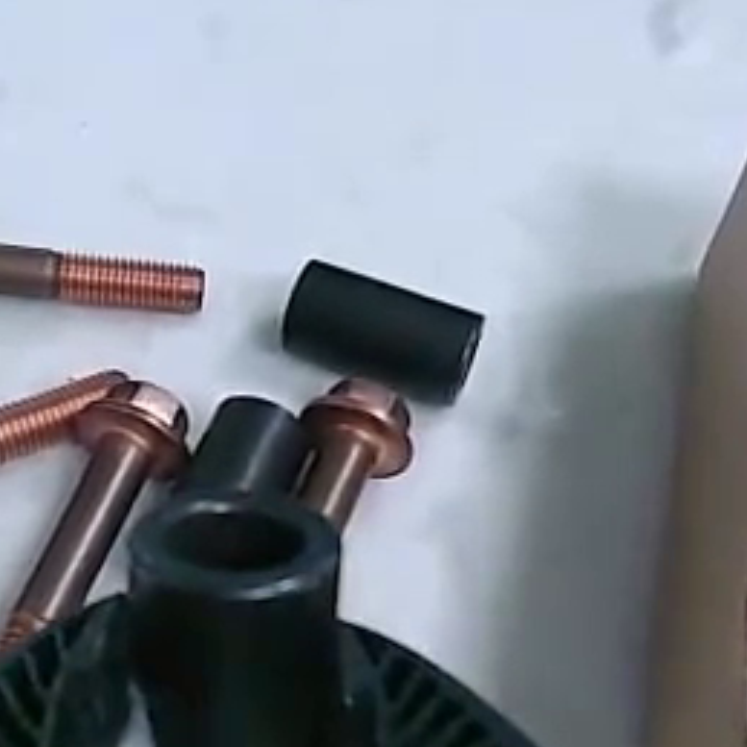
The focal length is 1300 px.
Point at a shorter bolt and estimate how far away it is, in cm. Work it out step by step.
Pixel: (353, 419)
Opposite edges: (309, 405), (379, 478)
Apparent size = sqrt((379 - 309)^2 + (478 - 405)^2) = 101 px
Real size: about 1.7 cm
Distance from the camera = focal length * real size / apparent size = 1300 * 1.7 / 101 = 21.9 cm
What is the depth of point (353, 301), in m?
0.229
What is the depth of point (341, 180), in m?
0.266
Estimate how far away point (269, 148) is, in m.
0.270
